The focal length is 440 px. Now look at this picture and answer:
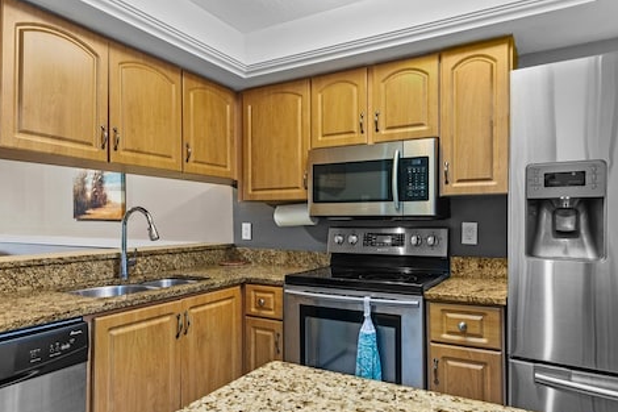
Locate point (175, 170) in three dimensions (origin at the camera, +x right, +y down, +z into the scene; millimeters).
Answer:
(-764, -200, 2509)

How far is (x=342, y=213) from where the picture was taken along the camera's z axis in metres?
2.55

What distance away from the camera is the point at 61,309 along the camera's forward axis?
157 cm

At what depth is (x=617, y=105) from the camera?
1688 mm

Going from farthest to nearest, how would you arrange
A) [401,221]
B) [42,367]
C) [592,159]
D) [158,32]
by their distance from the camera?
[401,221], [158,32], [592,159], [42,367]

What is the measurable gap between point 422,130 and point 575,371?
131 cm

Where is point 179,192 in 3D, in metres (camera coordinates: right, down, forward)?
(-1.04, -0.10, 3.51)

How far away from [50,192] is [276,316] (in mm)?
2726

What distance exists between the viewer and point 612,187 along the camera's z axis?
1685mm

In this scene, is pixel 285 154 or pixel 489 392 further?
pixel 285 154

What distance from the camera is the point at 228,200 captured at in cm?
340

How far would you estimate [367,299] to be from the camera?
6.92 ft

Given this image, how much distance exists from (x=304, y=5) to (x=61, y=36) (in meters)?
1.19

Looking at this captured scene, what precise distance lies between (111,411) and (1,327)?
0.60m

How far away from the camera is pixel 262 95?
2.90 metres

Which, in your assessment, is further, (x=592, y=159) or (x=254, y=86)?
(x=254, y=86)

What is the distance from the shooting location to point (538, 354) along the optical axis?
70.3 inches

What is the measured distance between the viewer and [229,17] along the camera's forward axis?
97.7 inches

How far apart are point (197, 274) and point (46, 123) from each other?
1.22 meters

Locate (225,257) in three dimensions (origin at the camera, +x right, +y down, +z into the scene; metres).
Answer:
(-0.63, 0.39, 3.30)

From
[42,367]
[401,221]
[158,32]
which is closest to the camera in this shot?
[42,367]

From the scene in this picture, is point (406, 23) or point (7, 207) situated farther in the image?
point (7, 207)

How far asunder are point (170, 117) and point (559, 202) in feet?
6.43
